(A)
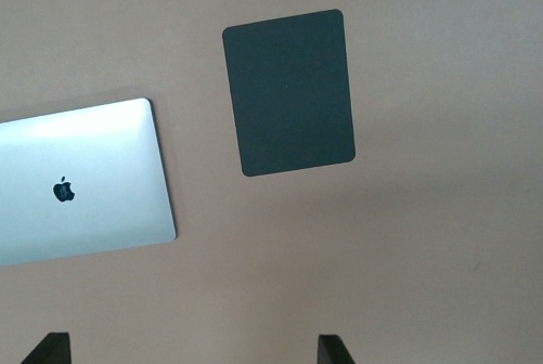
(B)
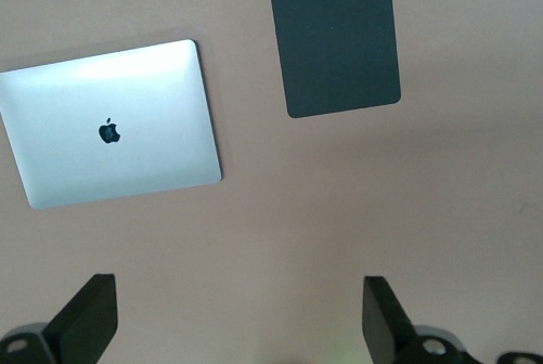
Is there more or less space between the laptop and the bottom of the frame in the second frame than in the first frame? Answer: more
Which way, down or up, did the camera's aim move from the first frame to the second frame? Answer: down
